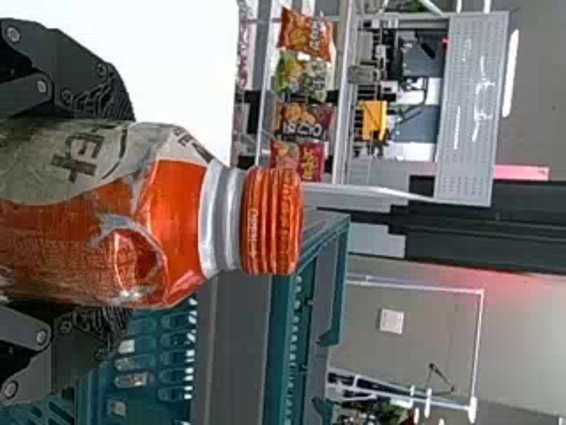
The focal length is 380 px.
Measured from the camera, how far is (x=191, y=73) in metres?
0.577

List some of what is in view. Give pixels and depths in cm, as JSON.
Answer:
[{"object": "upright orange bottle", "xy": [167, 213], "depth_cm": 11.8}, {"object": "basket", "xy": [282, 353], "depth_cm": 22.4}]

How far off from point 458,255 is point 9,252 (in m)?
1.549

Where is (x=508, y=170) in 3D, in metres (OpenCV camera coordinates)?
(1.151, -0.213, 1.964)

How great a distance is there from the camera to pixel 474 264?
149.1cm

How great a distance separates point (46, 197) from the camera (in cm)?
11.8

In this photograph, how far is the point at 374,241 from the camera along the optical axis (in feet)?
7.300

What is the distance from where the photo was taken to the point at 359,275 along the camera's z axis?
2207 millimetres

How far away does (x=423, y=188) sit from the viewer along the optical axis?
1515 millimetres

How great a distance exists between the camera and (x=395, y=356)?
2184 millimetres

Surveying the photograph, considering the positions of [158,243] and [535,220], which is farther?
[535,220]

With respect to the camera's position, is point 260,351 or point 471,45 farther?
point 471,45

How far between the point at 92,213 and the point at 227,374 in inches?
6.10

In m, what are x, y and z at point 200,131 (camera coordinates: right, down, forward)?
(-0.133, -0.131, 0.618)

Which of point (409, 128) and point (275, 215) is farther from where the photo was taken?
point (409, 128)

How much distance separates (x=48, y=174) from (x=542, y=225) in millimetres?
1513

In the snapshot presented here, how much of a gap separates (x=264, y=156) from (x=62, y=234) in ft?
4.507

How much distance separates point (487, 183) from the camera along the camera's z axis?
1.374 m
